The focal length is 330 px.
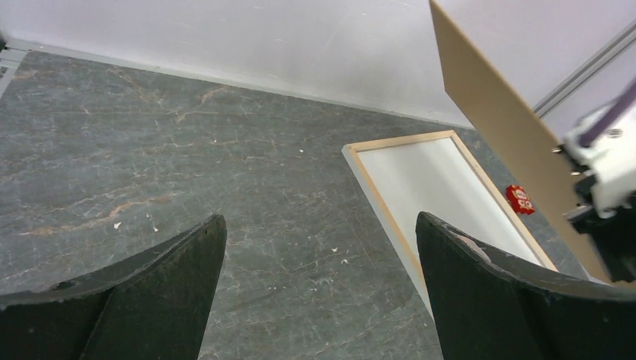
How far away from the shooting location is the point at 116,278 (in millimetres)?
80

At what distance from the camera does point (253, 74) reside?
683 millimetres

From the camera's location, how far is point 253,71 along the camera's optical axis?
681 mm

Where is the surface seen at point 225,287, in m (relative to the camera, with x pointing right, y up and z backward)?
(-0.125, -0.145, -0.445)

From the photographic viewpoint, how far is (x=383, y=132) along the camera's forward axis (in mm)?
745

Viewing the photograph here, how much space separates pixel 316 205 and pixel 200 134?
23.6cm

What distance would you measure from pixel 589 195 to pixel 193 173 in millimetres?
492

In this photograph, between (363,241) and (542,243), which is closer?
(363,241)

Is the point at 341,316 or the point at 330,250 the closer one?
the point at 341,316

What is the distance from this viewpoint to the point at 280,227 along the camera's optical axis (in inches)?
20.62

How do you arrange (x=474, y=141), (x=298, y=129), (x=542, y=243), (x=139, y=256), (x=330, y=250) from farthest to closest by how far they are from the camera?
(x=474, y=141), (x=542, y=243), (x=298, y=129), (x=330, y=250), (x=139, y=256)

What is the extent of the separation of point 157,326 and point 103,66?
646 mm

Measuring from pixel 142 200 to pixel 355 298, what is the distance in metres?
0.344

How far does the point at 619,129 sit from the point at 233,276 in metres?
0.430

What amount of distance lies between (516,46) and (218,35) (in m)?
0.628

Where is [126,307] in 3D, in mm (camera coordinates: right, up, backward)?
(-43, -29, -74)

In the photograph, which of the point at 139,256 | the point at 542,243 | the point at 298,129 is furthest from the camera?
the point at 542,243

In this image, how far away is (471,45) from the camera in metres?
0.385

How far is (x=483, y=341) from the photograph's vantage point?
0.284 feet

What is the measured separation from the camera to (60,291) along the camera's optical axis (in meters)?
0.070

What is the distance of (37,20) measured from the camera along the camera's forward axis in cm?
55.1

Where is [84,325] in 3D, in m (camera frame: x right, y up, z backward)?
(-0.043, -0.027, -0.062)

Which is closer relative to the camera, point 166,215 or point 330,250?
point 166,215
